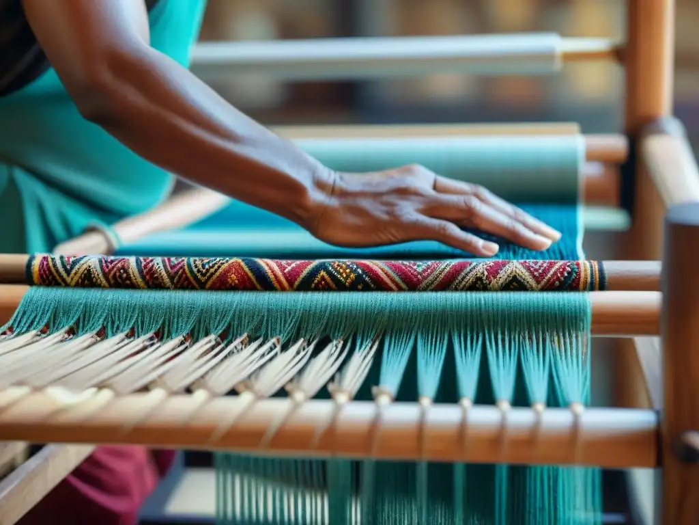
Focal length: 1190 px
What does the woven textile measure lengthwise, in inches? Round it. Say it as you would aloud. Sixteen inches.
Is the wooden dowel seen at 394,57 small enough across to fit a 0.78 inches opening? No.
